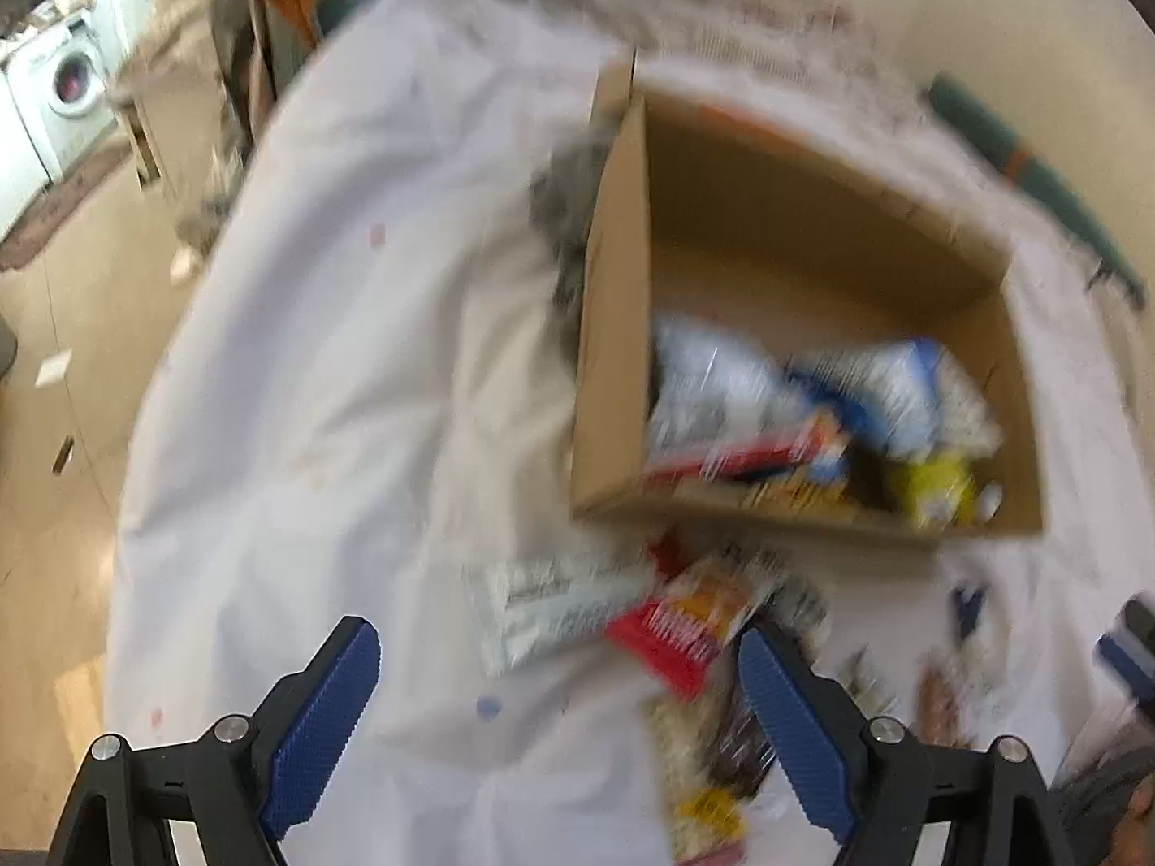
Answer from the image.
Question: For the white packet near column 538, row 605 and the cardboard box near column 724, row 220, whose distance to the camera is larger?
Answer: cardboard box

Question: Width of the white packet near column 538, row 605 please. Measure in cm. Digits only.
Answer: 3.8

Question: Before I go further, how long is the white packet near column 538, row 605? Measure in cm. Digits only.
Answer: 8.2

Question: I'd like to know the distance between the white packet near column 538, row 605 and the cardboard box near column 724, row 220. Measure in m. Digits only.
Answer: 0.236

